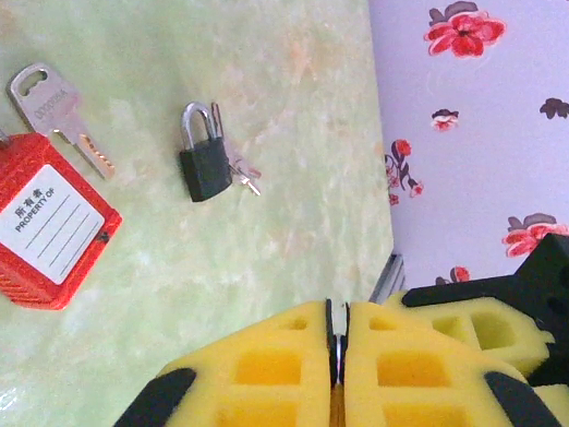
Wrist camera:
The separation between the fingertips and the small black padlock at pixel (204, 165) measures 153 mm.
